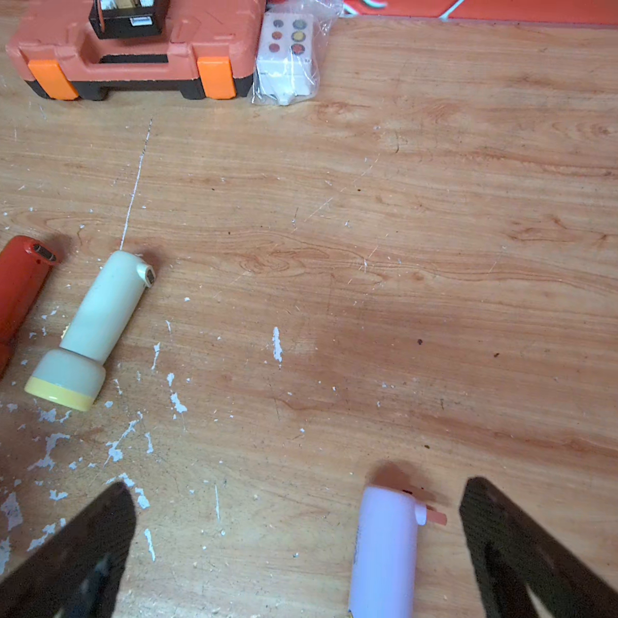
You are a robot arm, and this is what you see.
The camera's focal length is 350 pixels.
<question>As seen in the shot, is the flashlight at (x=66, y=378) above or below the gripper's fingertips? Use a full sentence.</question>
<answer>In the shot, the flashlight at (x=66, y=378) is above the gripper's fingertips.</answer>
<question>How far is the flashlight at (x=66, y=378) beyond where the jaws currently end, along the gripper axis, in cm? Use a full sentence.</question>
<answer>The axial distance from the jaws to the flashlight at (x=66, y=378) is 13.7 cm.</answer>
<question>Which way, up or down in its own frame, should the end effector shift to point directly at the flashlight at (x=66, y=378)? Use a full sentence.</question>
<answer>In gripper coordinates, the vertical direction toward the flashlight at (x=66, y=378) is down.</answer>
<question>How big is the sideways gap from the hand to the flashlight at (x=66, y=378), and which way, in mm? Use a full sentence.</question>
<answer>Laterally, the flashlight at (x=66, y=378) lies away from the gripper tips by 170 mm left.</answer>
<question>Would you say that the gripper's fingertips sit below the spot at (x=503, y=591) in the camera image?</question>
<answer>No.</answer>
